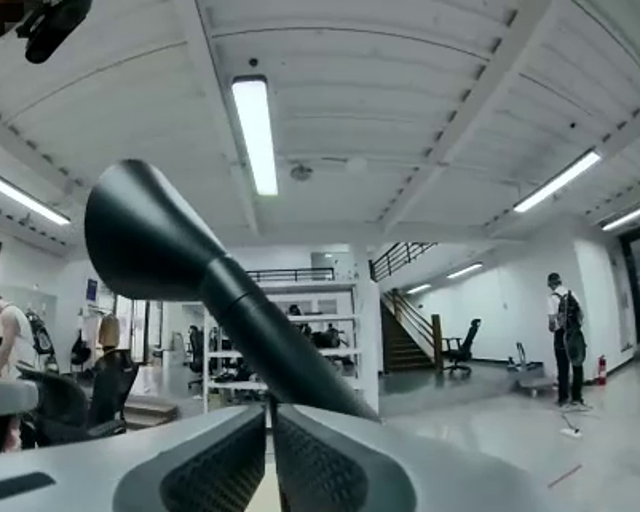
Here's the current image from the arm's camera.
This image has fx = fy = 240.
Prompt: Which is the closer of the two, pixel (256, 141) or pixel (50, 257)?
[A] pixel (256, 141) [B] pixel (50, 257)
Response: A

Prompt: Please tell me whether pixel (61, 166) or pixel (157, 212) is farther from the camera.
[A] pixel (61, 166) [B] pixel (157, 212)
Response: A

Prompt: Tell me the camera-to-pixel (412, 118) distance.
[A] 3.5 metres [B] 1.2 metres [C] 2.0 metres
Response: C

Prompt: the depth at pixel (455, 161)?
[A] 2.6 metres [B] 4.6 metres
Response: A

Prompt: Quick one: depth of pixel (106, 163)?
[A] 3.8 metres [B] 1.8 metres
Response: B

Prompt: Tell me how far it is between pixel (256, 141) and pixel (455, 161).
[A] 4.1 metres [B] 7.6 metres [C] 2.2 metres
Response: C

